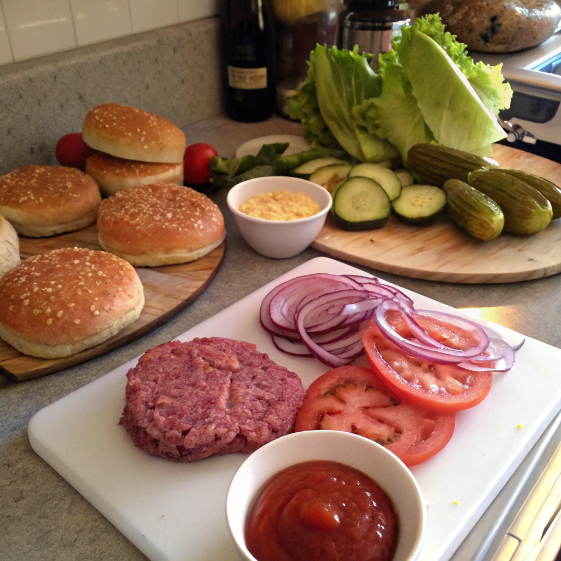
How much length does the sliced red onion at (x=425, y=348) have? No need to be exact. -> 7 cm
What's the camera depth reading for the ground beef at (x=208, y=399)? No need to be exact. -> 51 cm
how long is the thing, the ground beef at (x=208, y=399)
No need to be exact. -> 11 cm
Give an estimate of the overall length of the sesame seed bun at (x=159, y=225). No need to be exact. -> 10 cm
